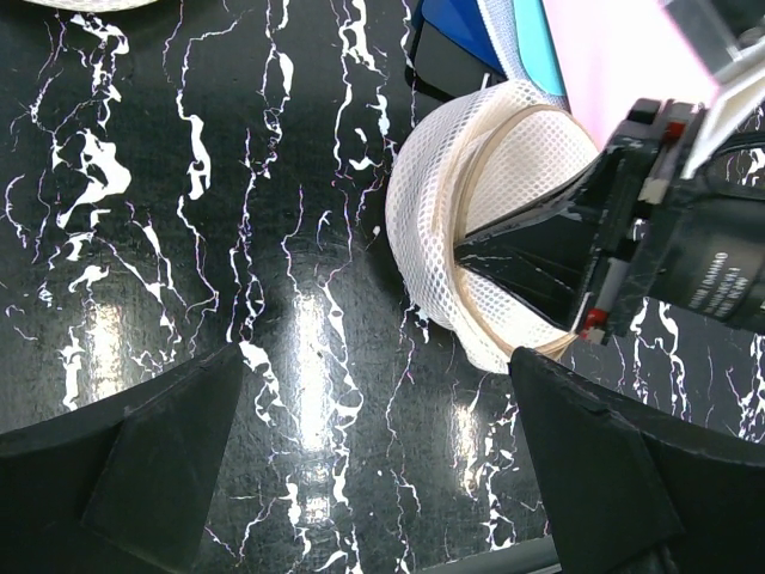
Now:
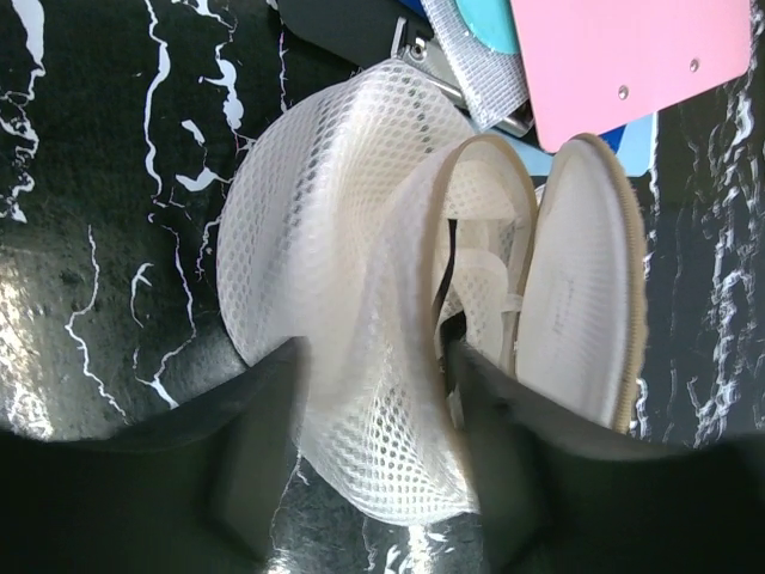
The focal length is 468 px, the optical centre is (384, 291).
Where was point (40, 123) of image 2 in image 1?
[283, 125]
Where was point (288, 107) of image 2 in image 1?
[418, 120]
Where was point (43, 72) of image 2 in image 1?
[289, 98]
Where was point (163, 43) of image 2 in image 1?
[349, 84]
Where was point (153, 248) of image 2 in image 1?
[333, 201]
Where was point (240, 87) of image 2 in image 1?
[388, 111]
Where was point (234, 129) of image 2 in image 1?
[384, 135]
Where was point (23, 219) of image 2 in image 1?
[268, 176]
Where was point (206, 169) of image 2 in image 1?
[366, 157]
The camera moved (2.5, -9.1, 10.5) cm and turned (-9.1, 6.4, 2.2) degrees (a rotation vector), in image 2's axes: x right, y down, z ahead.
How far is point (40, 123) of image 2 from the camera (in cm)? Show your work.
Match in image 1: (283, 125)
Lens distortion: small
Corrected for the turn = (283, 125) rotated by (9.1, -6.4, -2.2) degrees = (208, 34)
Parallax in x = 208 - 40 = 168 px
Pixels from centre = 208 - 384 = -176 px
Depth = (focal length × move right - pixels from centre × move ahead) / parallax = (468 × 2.5 - (-176) × 10.5) / 168 = (1170 - (-1848)) / 168 = 3018 / 168 = 18.0 cm
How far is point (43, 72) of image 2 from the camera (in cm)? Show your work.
Match in image 1: (289, 98)
Lens distortion: small
Corrected for the turn = (289, 98) rotated by (9.1, -6.4, -2.2) degrees = (212, 1)
Parallax in x = 212 - 43 = 169 px
Pixels from centre = 212 - 384 = -172 px
Depth = (focal length × move right - pixels from centre × move ahead) / parallax = (468 × 2.5 - (-172) × 10.5) / 169 = (1170 - (-1806)) / 169 = 2976 / 169 = 17.6 cm
